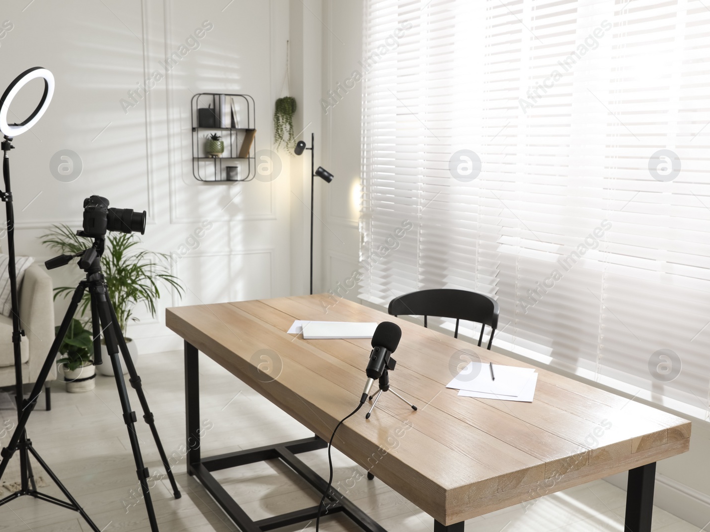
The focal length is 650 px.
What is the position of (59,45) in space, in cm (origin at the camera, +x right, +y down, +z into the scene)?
(-198, -148, 440)

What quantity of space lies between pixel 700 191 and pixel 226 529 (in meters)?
2.22

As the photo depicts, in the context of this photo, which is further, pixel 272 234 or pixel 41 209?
pixel 272 234

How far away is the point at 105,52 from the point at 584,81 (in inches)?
129

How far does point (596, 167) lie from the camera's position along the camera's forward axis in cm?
287

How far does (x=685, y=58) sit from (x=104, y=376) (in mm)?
3820

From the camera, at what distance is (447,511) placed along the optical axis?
4.14ft

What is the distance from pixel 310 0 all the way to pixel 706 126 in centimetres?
348

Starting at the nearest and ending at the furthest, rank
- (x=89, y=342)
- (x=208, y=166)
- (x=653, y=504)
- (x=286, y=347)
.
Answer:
1. (x=286, y=347)
2. (x=653, y=504)
3. (x=89, y=342)
4. (x=208, y=166)

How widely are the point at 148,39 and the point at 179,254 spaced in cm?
156

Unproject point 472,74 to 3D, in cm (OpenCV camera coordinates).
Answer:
(65, -106, 359)

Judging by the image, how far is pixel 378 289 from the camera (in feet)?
15.1

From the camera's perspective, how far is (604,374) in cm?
289

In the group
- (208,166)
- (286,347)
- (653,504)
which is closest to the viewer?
(286,347)

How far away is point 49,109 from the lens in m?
4.42

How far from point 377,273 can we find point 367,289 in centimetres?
19

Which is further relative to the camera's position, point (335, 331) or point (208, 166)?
point (208, 166)

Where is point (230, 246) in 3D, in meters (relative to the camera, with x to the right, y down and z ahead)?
(-0.99, -0.16, 5.18)

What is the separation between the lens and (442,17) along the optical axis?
383 cm

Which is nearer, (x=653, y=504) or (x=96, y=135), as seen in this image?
(x=653, y=504)

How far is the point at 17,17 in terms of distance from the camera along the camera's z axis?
4256 mm

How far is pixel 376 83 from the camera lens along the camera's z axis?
4518 millimetres

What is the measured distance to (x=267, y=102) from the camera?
5204mm
